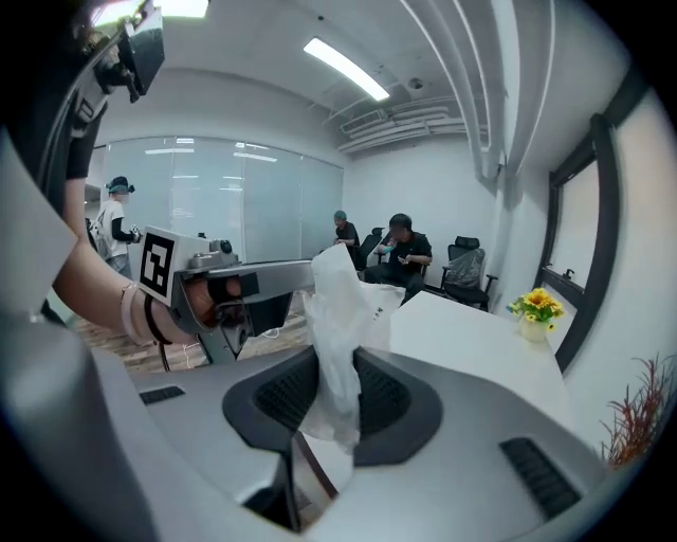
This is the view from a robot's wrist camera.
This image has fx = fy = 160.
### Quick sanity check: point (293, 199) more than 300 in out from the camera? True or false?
false

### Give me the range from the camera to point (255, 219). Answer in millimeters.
Its depth is about 2497 mm.

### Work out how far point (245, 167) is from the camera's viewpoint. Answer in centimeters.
Estimated at 213.5 cm.

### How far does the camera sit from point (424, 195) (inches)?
97.9 in, roughly.

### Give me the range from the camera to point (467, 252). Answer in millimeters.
1905 mm, roughly.

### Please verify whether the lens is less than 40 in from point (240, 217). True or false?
false

